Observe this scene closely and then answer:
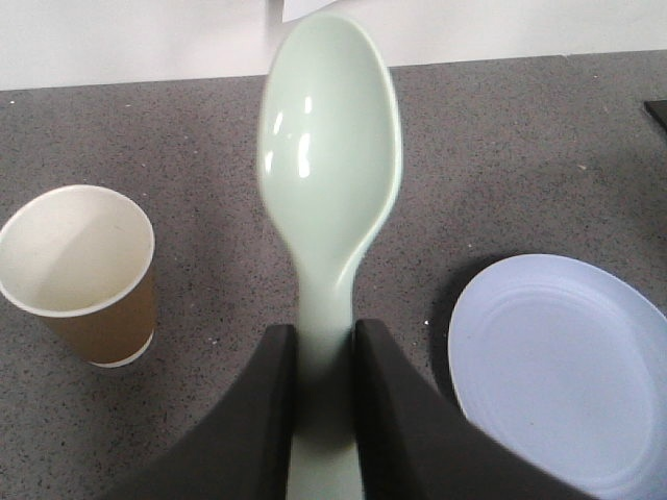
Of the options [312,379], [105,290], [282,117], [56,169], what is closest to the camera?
[312,379]

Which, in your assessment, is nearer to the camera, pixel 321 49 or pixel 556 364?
pixel 321 49

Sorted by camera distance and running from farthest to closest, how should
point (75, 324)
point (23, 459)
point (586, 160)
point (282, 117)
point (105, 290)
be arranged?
point (586, 160) > point (105, 290) > point (23, 459) > point (75, 324) > point (282, 117)

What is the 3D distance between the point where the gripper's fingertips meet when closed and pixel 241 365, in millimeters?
303

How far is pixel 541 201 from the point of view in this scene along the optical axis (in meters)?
0.555

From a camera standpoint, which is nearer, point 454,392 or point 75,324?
point 75,324

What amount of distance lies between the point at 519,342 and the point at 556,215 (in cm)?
17.2

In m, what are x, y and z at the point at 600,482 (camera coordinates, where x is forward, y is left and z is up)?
(0.391, -0.207, -0.192)

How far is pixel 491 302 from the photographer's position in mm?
449

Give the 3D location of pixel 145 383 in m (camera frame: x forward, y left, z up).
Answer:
(0.387, 0.135, -0.117)

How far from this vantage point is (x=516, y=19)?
2.090 ft

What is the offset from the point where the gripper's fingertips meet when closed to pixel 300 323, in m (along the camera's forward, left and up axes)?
(-0.005, 0.006, 0.009)

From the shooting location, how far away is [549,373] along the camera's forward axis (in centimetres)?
43.3

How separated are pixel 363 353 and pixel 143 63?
527mm

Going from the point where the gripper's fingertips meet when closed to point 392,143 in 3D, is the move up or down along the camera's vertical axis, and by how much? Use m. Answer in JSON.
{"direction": "up", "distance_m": 0.051}

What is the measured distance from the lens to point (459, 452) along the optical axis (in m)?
0.069

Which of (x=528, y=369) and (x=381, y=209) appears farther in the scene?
(x=528, y=369)

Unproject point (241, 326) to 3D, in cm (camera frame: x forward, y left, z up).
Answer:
(42.4, 6.9, -8.1)

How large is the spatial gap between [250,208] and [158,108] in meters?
0.159

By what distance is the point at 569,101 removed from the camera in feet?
2.160

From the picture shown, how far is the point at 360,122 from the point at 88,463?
1.103 ft

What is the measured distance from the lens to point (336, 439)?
0.349 feet

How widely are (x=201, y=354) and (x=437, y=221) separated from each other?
10.21 inches

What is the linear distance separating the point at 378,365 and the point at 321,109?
0.069 m

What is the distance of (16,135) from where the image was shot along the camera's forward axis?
497 millimetres

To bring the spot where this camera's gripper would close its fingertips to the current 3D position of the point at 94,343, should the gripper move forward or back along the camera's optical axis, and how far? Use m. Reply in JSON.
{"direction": "forward", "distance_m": 0.206}

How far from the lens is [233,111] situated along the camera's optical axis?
560 millimetres
